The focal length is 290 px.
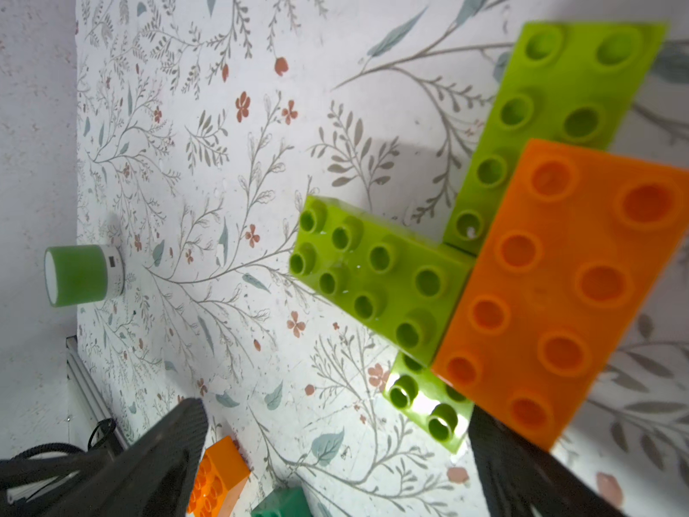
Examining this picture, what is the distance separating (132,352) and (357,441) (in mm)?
317

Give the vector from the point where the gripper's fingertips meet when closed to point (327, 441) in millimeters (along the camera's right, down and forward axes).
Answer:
(-8, 49, 71)

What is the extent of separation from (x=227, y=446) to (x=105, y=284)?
232 mm

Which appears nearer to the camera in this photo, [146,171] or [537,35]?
[537,35]

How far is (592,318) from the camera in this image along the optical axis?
63 mm

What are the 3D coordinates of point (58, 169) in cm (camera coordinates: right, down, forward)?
(-46.3, -13.5, 45.2)

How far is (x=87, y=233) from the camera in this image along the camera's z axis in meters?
0.410

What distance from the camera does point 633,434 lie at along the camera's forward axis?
0.303ft

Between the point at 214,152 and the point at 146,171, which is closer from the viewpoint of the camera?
the point at 214,152

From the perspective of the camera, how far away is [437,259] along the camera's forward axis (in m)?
0.084

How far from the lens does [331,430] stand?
0.540 ft

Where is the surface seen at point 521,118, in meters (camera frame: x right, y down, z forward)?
(0.051, -0.038, 0.084)

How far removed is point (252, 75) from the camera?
0.181m

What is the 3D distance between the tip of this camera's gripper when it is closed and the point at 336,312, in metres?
0.064

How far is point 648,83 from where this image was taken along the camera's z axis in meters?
0.084

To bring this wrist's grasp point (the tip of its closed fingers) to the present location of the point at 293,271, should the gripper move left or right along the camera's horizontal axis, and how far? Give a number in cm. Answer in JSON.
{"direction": "left", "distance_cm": 1.9}

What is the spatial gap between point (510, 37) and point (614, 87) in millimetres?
45

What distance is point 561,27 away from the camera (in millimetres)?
77

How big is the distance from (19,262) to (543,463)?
688 mm

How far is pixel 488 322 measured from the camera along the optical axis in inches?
2.96

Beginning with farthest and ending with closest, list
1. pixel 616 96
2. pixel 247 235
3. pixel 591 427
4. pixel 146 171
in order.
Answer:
pixel 146 171 > pixel 247 235 > pixel 591 427 > pixel 616 96

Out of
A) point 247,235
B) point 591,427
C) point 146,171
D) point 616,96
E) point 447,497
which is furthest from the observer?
point 146,171

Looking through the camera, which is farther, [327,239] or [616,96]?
[327,239]

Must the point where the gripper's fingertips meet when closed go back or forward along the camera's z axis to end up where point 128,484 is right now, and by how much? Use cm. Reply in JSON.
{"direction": "back", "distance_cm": 3.3}

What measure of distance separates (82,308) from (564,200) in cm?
61.3

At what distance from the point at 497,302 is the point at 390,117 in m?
0.091

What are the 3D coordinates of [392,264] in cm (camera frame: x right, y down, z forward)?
(1.5, 0.2, 9.0)
